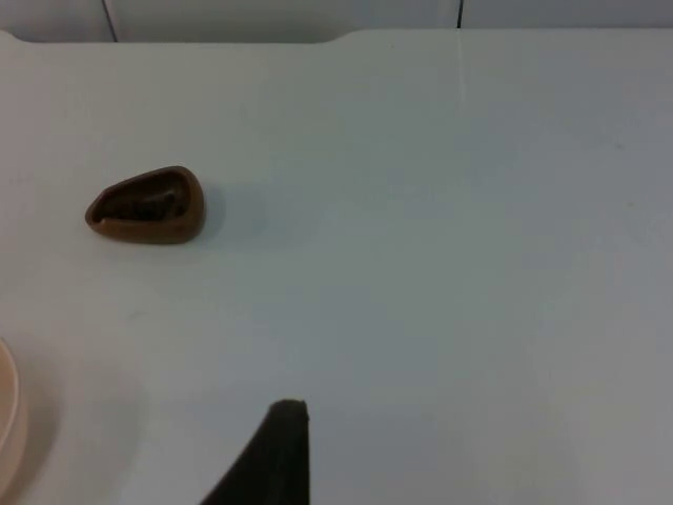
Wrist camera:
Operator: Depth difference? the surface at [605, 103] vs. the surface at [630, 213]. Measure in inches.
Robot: 3.8in.
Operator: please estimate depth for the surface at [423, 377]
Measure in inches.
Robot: 17.2in.
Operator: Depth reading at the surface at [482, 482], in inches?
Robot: 15.3in.
